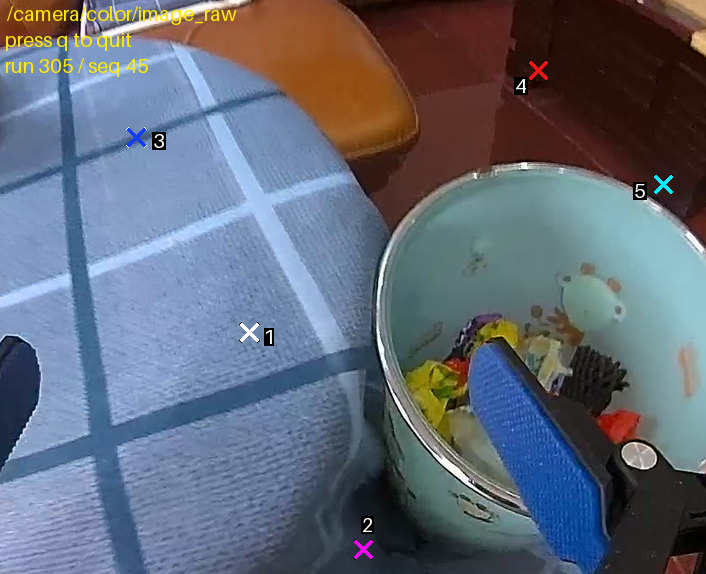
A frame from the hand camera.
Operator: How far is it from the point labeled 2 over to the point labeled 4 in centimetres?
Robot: 144.6 cm
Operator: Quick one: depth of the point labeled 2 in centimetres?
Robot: 29.5 cm
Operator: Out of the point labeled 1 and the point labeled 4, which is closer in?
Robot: The point labeled 1
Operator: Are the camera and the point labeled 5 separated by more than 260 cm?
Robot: No
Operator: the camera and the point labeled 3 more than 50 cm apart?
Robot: No
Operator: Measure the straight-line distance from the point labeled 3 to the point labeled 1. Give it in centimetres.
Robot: 18.4 cm
